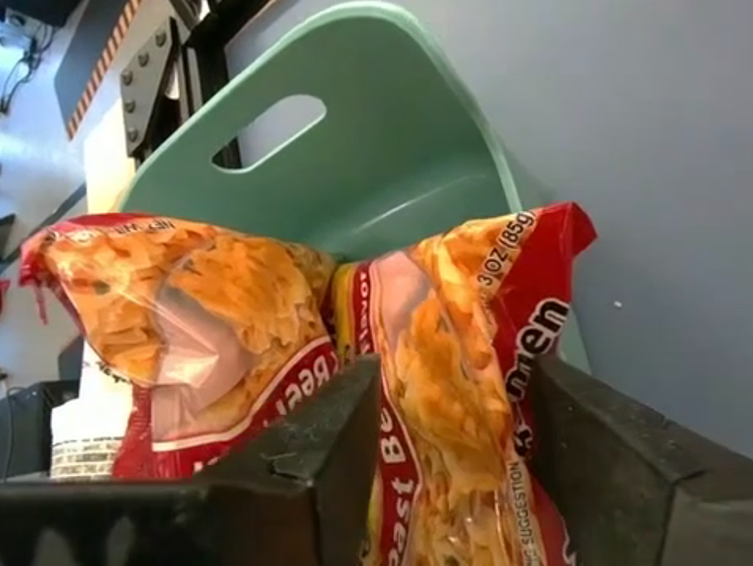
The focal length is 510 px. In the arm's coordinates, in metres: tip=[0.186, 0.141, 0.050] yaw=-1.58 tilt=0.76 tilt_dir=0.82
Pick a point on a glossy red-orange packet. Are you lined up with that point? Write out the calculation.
Glossy red-orange packet: pixel (454, 393)
Going straight down, the gripper lands at: (458, 376)
Error right in the picture ≈ 0.002 m
Error up in the picture ≈ -0.003 m
Picture right, in the arm's axes = (cos(yaw), sin(yaw)) = (cos(-1.58), sin(-1.58)) = (-0.009, -1.000)
Picture up, in the arm's axes = (-sin(yaw), cos(yaw)) = (1.000, -0.009)
Move = error right × picture right + error up × picture up = 0.002 × (-0.009, -1.000) + (-0.003) × (1.000, -0.009) = (-0.003, -0.002) m
Target = tip + move = (0.186, 0.141) + (-0.003, -0.002) = (0.183, 0.139) m
Distance to move = √((-0.003)² + (-0.002)²) = 0.004 m
Lined up (within 0.02 m)? 0.004 < 0.02, so yes
